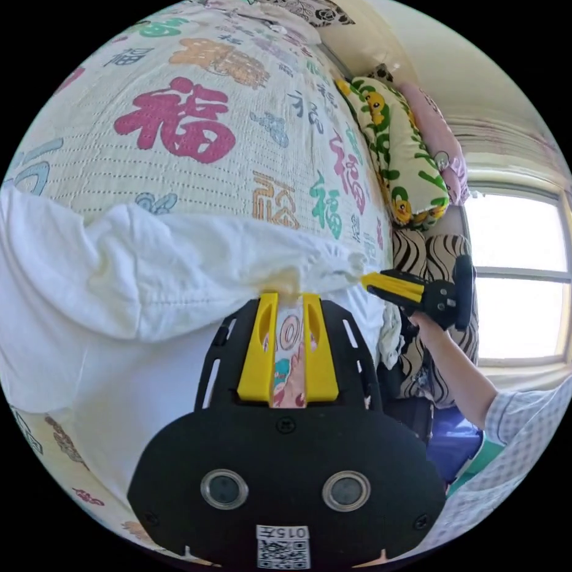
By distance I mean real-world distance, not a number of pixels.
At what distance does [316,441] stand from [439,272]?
1.387m

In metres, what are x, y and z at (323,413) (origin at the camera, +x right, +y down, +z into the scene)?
(0.012, 0.043, 0.048)

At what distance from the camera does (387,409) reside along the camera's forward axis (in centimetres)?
92.7

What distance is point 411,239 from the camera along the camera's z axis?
3.336 feet

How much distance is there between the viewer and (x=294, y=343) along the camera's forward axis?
293 millimetres

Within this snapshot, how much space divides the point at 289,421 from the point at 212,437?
27 mm

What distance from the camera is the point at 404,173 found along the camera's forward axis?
2.393ft

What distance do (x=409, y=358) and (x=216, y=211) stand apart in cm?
138.4

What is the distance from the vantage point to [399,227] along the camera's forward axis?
1.075m

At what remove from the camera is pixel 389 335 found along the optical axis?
2.423 ft

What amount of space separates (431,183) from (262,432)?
119.1cm

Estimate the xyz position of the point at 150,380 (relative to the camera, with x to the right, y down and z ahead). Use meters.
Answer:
(-0.155, 0.106, 0.142)

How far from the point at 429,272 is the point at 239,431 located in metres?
1.386

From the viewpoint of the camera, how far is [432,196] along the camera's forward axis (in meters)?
0.671

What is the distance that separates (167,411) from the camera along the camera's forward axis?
0.494 feet

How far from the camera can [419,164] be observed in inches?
25.67

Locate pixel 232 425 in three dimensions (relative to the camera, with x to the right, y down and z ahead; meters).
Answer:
(-0.018, 0.046, 0.044)
